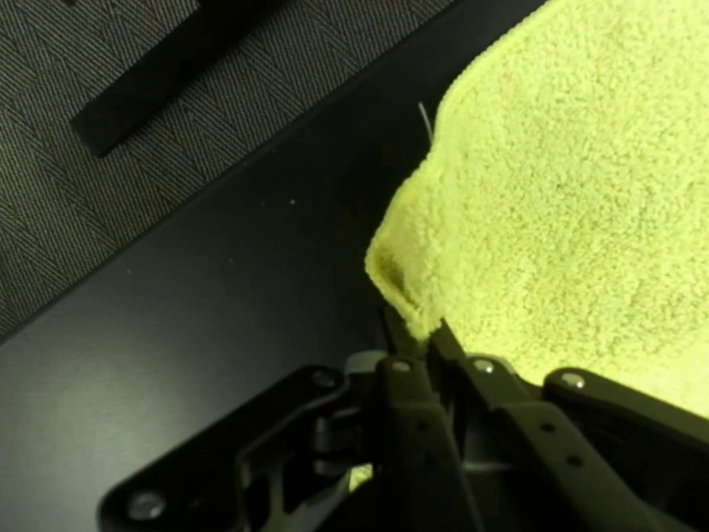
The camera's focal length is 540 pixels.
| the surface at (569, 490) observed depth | 3.3 inches |
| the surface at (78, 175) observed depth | 37.2 inches |
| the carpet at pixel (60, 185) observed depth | 37.3 inches |
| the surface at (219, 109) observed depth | 37.1 inches |
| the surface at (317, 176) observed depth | 7.4 inches |
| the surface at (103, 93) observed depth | 36.2 inches |
